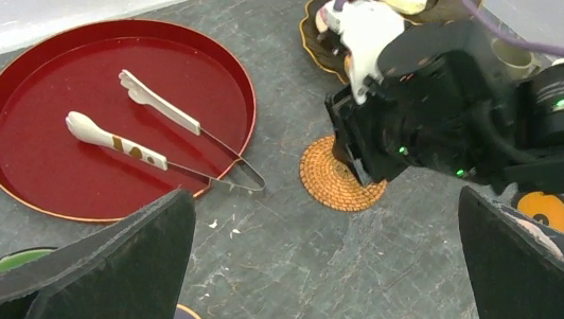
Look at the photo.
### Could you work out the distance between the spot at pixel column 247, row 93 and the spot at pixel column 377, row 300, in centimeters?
29.7 cm

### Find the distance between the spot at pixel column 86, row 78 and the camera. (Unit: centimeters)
60.1 cm

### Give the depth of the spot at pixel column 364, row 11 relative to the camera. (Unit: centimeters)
36.2 cm

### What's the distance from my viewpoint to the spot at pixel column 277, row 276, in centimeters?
47.8 cm

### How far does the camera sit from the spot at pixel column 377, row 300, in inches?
18.5 in

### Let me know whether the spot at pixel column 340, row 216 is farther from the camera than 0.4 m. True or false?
true

